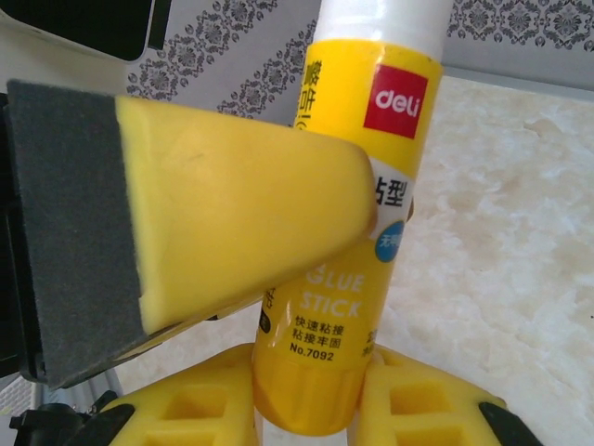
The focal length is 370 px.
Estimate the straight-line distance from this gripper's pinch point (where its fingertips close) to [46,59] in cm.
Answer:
10.9

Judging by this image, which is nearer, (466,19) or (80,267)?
(80,267)

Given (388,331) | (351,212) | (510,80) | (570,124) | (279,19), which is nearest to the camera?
(351,212)

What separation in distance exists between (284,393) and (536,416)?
346 millimetres

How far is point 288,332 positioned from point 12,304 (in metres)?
0.06

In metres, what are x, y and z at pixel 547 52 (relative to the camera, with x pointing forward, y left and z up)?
(0.492, -0.341, 0.238)

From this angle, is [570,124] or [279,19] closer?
[570,124]

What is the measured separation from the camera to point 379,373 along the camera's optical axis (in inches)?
2.92

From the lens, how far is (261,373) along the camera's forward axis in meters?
0.07

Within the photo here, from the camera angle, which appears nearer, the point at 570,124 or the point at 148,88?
the point at 570,124

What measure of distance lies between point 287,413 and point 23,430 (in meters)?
0.43

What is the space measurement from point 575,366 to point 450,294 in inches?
4.83

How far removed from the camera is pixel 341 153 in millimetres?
55

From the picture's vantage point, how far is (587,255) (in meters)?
0.36

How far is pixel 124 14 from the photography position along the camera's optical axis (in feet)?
0.35

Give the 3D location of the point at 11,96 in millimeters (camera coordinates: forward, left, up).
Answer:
(64, 50, 23)

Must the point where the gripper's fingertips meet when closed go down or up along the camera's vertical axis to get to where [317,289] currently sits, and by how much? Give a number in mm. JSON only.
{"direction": "up", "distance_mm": 24}

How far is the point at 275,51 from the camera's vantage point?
0.68 metres

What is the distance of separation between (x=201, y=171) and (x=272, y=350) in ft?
0.12

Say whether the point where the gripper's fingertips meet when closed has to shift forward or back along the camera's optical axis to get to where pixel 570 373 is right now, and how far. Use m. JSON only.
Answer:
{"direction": "forward", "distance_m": 0.224}

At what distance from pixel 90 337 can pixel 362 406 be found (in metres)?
0.05

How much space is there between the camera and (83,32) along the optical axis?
0.329 feet

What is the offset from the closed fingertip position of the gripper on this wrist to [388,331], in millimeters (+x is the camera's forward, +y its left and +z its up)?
(314, -101, -81)

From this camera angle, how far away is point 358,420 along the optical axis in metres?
0.07

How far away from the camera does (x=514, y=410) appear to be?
12.57 inches

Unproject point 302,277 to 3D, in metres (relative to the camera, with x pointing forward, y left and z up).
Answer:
(0.064, -0.001, -0.009)

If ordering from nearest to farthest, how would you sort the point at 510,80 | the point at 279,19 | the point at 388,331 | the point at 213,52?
1. the point at 388,331
2. the point at 510,80
3. the point at 213,52
4. the point at 279,19
